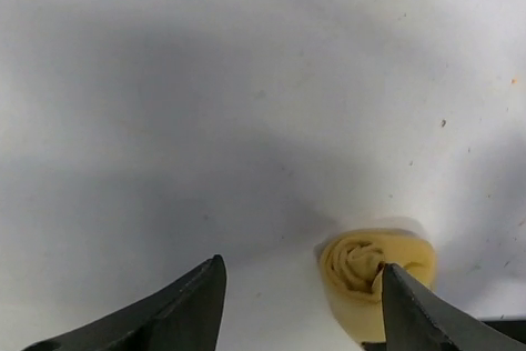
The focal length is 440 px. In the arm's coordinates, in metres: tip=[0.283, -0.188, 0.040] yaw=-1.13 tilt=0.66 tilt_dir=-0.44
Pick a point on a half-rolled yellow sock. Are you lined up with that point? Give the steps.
Half-rolled yellow sock: pixel (352, 260)
Going straight down, the gripper lands at: (263, 230)
Error right in the image ≈ 0.034 m
Error up in the image ≈ -0.017 m
Image right, in the arm's axes = (cos(yaw), sin(yaw)) = (cos(-1.13), sin(-1.13)) = (0.427, -0.904)
Image up, in the arm's axes = (-sin(yaw), cos(yaw)) = (0.904, 0.427)
Move = error right × image right + error up × image up = 0.034 × (0.427, -0.904) + (-0.017) × (0.904, 0.427) = (-0.001, -0.038) m
New position = tip + move = (0.283, -0.188) + (-0.001, -0.038) = (0.282, -0.226) m
Distance to move = √((-0.001)² + (-0.038)²) = 0.038 m
Lined up (within 0.02 m)? 0.038 ≥ 0.02, so no
